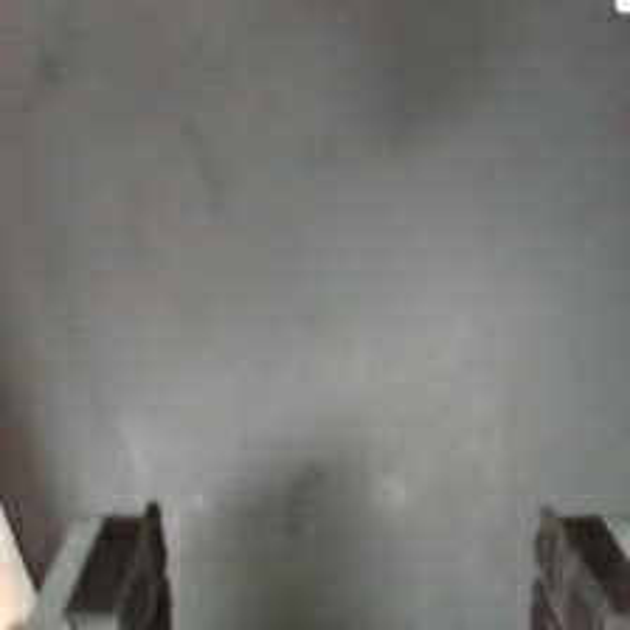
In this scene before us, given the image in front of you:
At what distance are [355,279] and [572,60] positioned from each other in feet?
0.21

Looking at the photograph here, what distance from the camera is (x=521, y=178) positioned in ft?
0.40

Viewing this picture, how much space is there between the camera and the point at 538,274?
5.04 inches

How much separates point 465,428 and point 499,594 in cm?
4.3

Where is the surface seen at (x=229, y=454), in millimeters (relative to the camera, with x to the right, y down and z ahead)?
(-29, 26, 144)

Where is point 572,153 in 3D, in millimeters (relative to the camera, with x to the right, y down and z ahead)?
(68, -24, 119)

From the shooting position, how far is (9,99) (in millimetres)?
116

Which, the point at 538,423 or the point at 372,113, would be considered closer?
the point at 372,113

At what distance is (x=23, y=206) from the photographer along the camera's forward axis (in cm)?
12.3

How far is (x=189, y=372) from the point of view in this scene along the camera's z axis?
0.14m

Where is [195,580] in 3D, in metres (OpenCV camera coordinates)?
(-0.044, 0.054, 0.157)

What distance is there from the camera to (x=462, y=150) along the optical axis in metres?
0.12

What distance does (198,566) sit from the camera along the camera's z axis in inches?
6.13

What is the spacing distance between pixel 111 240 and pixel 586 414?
0.479 feet

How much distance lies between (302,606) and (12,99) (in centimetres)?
12.5

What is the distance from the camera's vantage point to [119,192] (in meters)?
0.12

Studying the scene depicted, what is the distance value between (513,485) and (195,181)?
11.3 cm

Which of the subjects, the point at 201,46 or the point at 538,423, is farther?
the point at 538,423

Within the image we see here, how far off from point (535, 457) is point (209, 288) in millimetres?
107

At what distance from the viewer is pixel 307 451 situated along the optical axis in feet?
0.47
